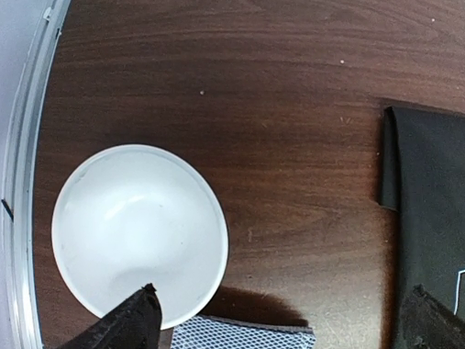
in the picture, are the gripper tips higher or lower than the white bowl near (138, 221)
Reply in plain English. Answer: The gripper tips are lower in the picture.
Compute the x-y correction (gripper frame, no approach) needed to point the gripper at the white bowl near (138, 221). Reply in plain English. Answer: The in-plane displacement from the gripper axis to the white bowl near (138, 221) amounts to 0.107 m to the left and 0.048 m down.
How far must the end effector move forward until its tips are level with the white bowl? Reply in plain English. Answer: Around 0.104 m to go.
